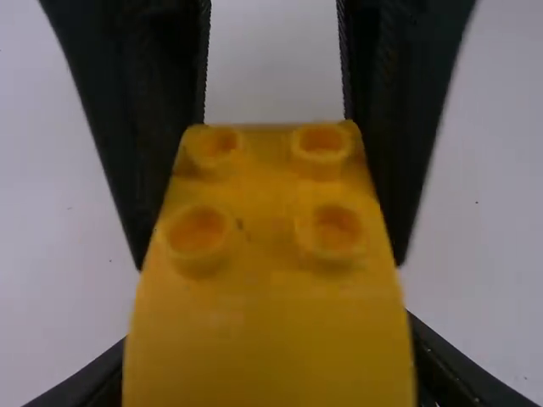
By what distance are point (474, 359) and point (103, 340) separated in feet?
0.367

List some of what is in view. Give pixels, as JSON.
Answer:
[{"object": "yellow studded block", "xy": [270, 288]}]

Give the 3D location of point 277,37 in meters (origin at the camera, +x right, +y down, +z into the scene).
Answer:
(-0.001, -0.102, 0.199)

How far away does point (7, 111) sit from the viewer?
0.578 feet

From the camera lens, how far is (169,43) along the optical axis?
0.066 metres

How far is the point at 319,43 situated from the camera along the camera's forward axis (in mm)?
192

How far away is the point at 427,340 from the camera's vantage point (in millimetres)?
70

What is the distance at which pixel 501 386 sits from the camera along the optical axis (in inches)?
2.17

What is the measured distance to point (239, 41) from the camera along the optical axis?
19.9 cm

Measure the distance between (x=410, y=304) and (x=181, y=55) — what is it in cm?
9.5

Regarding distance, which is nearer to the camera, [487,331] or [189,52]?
[189,52]

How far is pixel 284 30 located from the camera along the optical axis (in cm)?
20.3

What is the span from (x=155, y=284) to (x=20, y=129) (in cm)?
17.6

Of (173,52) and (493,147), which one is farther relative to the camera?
(493,147)

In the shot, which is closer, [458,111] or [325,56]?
[458,111]

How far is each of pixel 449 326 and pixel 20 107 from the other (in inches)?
8.88

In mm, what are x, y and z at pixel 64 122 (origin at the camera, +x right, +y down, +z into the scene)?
(-110, -43, 167)

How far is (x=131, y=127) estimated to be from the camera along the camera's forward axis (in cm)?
4.5
